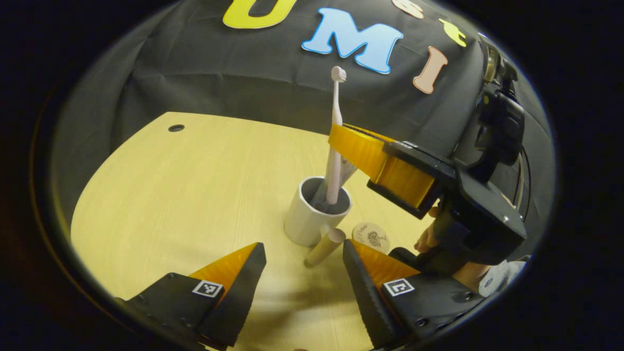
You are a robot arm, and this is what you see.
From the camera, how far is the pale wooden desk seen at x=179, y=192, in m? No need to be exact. 0.27 m.
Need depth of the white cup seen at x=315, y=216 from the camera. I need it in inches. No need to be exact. It's 9 in away.
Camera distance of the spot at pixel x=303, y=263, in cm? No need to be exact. 26 cm from the camera.
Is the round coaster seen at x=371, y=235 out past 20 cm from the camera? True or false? true
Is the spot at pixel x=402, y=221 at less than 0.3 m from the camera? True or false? false
